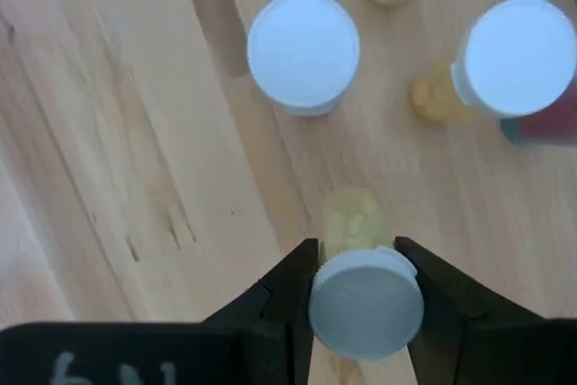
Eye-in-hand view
Any idea how wide the white cap near 367,297 is? 2.6 cm
